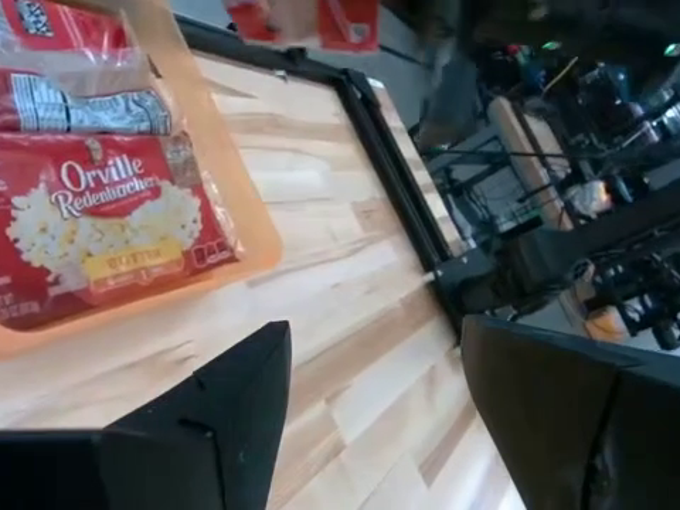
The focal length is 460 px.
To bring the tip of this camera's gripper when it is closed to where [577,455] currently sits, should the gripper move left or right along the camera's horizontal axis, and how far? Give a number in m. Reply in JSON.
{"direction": "right", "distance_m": 0.025}

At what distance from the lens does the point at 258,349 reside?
0.284ft

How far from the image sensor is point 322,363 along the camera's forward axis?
0.426 meters

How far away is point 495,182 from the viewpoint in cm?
326.7

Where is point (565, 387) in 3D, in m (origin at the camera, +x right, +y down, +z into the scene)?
(0.034, 0.020, 0.068)

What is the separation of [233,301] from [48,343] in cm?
14.4

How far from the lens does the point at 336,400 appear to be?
16.47 inches

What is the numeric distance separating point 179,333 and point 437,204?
60.2 cm

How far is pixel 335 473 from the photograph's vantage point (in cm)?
37.8

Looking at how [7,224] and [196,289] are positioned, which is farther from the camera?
[196,289]

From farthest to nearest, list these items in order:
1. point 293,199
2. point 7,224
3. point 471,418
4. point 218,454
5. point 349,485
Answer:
point 471,418
point 293,199
point 349,485
point 7,224
point 218,454

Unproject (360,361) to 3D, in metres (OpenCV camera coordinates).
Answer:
(0.021, 0.110, 0.470)

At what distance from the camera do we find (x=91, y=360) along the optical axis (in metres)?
0.276

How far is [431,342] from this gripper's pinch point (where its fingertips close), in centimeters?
51.2

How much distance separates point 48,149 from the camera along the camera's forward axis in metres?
0.257

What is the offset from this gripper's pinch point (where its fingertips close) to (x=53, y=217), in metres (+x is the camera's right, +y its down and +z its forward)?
(-0.167, -0.041, 0.139)

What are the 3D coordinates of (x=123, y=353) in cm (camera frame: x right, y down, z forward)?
(-14.0, 6.4, 29.2)

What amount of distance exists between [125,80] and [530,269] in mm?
492

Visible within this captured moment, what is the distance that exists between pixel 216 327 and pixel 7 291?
154 mm

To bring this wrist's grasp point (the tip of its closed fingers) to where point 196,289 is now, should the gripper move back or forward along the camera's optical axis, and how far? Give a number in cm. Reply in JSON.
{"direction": "forward", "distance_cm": 19.1}

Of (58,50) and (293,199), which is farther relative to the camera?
(293,199)

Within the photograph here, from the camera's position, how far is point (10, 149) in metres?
0.242

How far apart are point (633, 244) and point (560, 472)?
0.549 m

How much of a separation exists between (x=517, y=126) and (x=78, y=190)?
230.6 centimetres

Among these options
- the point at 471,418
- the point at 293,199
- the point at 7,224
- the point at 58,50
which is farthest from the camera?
the point at 471,418

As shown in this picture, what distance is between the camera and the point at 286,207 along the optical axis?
492 mm

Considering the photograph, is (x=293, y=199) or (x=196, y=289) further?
(x=293, y=199)
